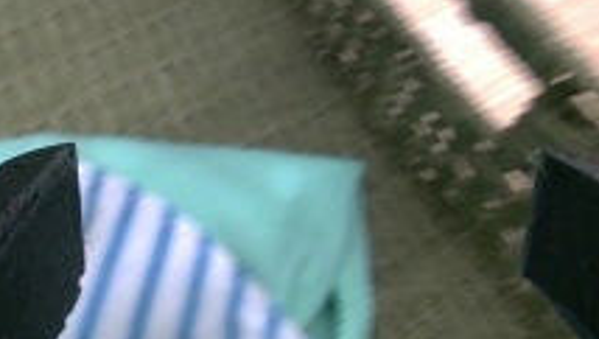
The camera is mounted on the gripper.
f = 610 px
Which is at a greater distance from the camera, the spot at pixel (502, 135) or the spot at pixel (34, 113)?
the spot at pixel (34, 113)
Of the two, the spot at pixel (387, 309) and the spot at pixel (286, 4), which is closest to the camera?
the spot at pixel (387, 309)
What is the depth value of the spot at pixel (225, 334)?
18 cm
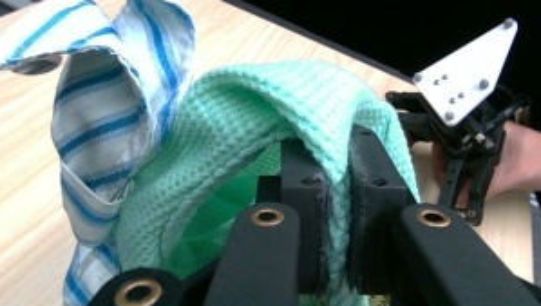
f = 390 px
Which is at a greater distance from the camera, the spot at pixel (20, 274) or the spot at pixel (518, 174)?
the spot at pixel (518, 174)
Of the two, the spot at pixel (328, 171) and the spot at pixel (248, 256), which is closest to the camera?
the spot at pixel (248, 256)
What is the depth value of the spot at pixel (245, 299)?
5 cm
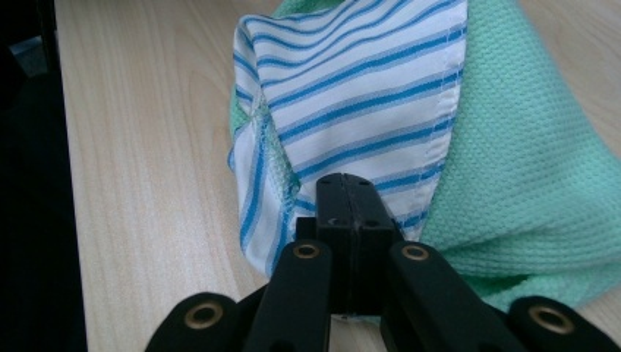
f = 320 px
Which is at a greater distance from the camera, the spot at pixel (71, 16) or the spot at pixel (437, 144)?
the spot at pixel (71, 16)
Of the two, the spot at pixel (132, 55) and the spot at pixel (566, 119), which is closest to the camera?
the spot at pixel (566, 119)
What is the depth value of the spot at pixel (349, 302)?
7 cm
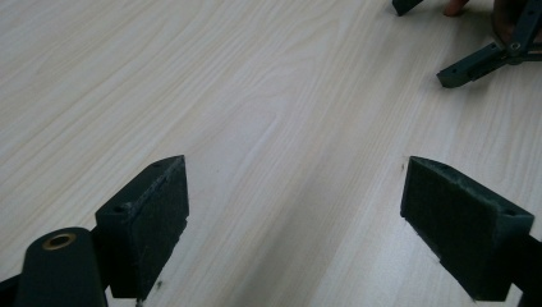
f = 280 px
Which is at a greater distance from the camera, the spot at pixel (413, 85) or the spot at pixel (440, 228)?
the spot at pixel (413, 85)
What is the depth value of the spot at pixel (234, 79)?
23 cm
